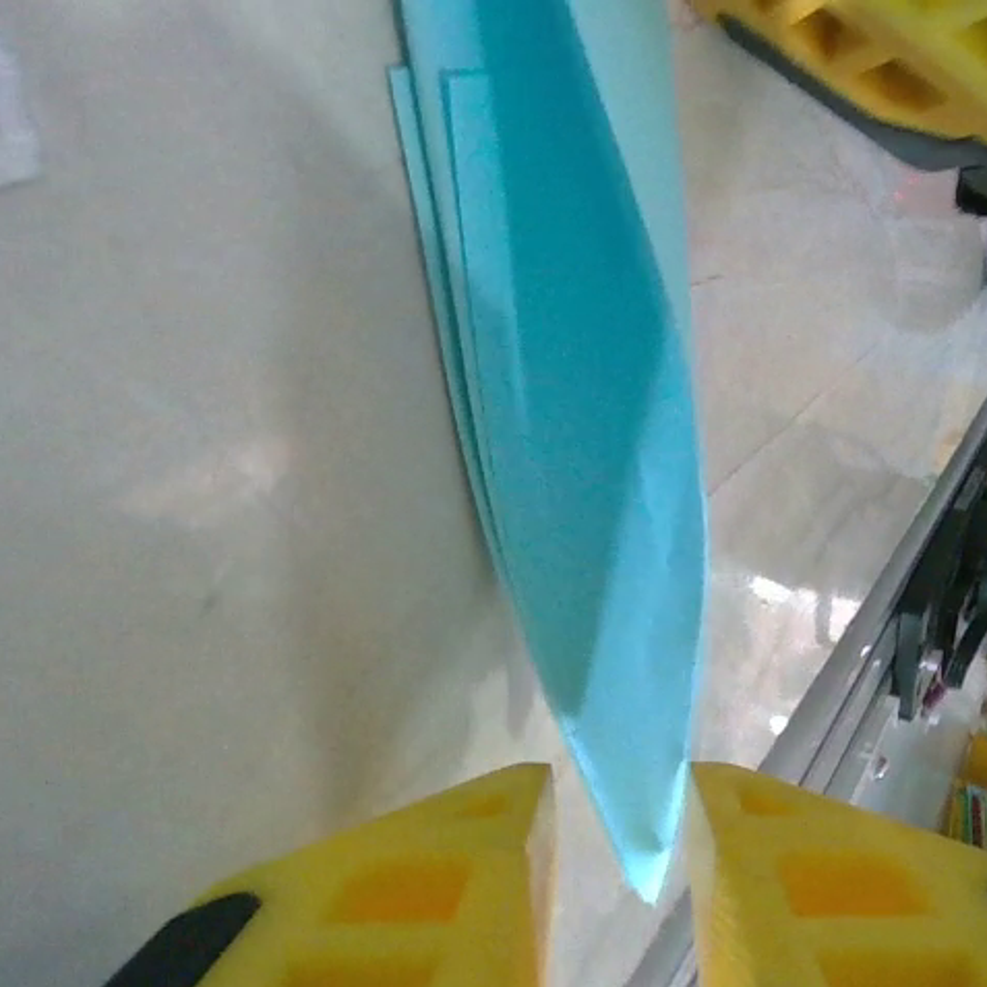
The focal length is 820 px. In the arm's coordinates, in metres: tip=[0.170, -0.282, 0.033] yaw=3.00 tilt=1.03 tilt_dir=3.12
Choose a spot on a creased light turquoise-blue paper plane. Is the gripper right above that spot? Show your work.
Creased light turquoise-blue paper plane: pixel (534, 104)
Where the gripper would land: (591, 794)
Error right in the image ~ 0.002 m
Error up in the image ~ 0.074 m
Image right, in the arm's axes = (cos(yaw), sin(yaw)) = (cos(3.00), sin(3.00)) = (-0.990, 0.141)
Image up, in the arm's axes = (-sin(yaw), cos(yaw)) = (-0.141, -0.990)
Move = error right * image right + error up * image up = 0.002 * (-0.990, 0.141) + 0.074 * (-0.141, -0.990) = (-0.012, -0.073) m
New position = tip + move = (0.170, -0.282) + (-0.012, -0.073) = (0.158, -0.355) m
Distance to move = sqrt((-0.012)**2 + (-0.073)**2) = 0.074 m
Lined up (within 0.02 m)? 0.074 >= 0.02, so no
